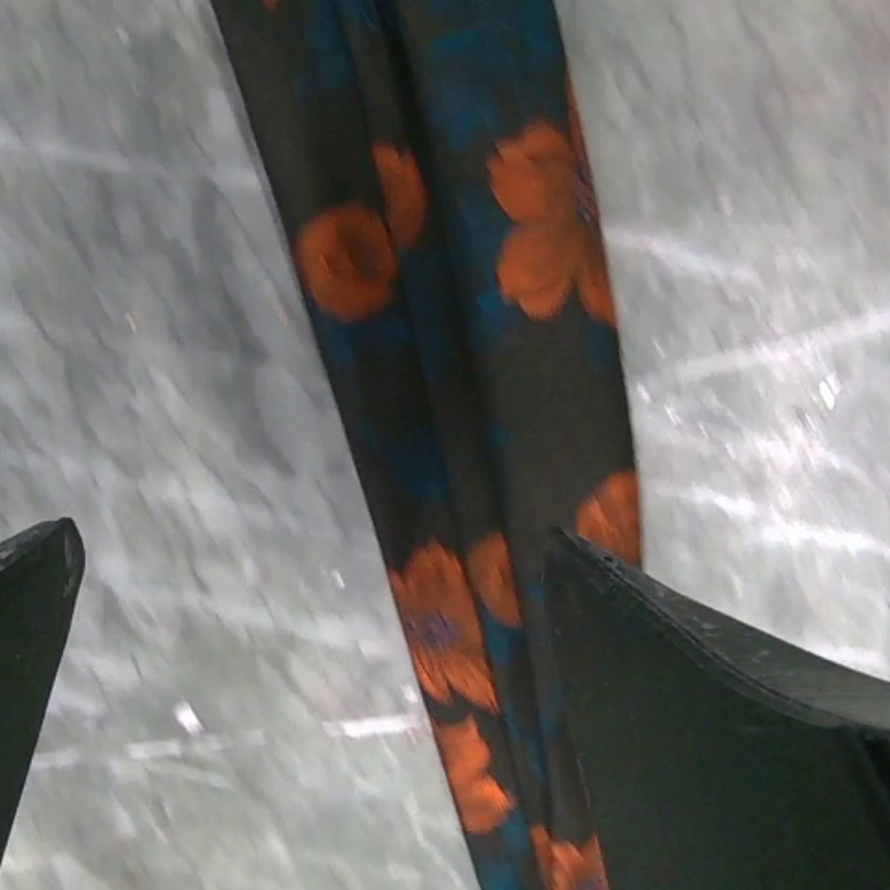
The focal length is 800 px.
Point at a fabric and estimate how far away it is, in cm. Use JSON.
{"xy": [410, 110], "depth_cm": 15.7}
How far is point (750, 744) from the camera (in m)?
0.07
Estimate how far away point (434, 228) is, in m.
0.16
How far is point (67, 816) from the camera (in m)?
0.23
